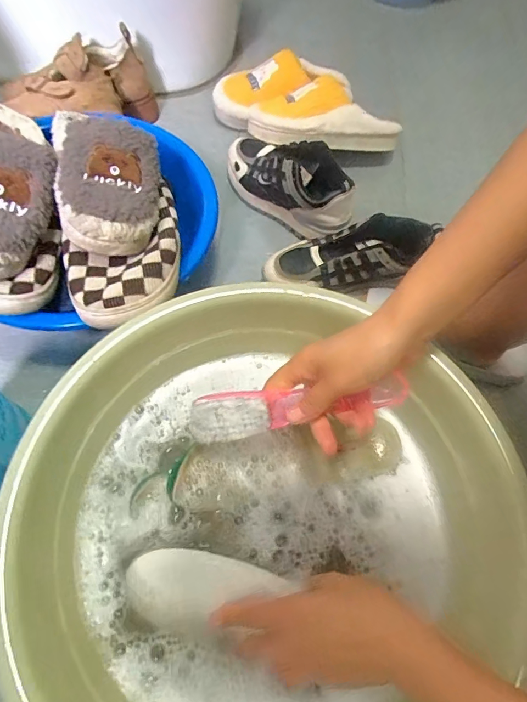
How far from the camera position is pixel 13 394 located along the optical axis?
0.52m

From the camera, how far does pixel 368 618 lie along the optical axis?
1.005ft

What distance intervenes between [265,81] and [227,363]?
1.714 feet

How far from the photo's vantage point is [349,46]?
1.15 m

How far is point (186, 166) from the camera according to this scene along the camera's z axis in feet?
1.81

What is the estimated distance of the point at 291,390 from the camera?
35.7 cm

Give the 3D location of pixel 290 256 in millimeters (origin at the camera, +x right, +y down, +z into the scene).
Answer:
(37, -128, 564)

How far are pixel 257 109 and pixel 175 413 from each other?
1.733ft

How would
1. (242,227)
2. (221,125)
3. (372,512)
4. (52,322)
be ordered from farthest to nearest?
(221,125) → (242,227) → (52,322) → (372,512)

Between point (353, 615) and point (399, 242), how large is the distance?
473 mm

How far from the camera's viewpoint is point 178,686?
0.33m

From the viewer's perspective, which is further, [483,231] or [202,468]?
[202,468]

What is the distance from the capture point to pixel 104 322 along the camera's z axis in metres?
0.42

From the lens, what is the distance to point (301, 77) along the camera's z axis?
711 mm

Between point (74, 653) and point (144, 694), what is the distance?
0.204ft

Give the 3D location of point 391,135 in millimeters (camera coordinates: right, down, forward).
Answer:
(208, -350, 678)

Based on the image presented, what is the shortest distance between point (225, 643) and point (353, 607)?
12.4cm

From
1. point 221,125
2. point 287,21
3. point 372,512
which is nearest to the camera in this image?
point 372,512

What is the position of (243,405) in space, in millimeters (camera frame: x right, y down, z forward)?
(-17, 46, 353)

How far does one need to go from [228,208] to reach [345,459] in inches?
17.08

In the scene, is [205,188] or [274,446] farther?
[205,188]

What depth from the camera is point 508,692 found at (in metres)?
0.25

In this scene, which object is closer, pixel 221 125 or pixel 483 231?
pixel 483 231
